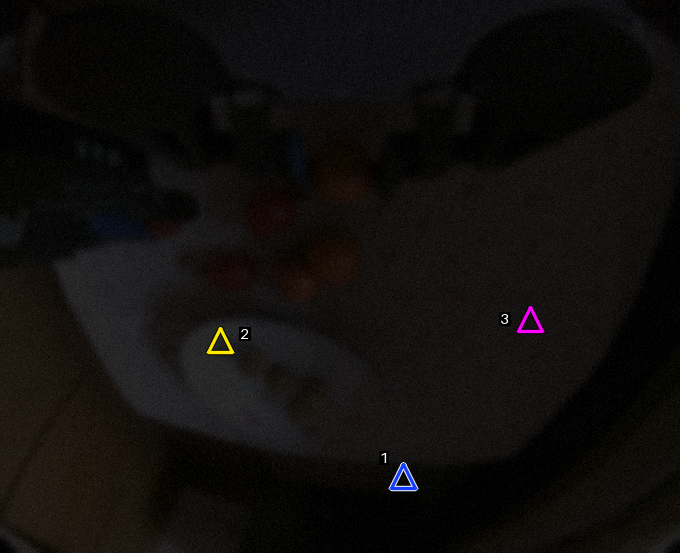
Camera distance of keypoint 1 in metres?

0.405 m.

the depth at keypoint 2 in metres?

0.260 m.

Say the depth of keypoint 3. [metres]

0.214 m.

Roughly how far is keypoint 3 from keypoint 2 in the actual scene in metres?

0.258 m.

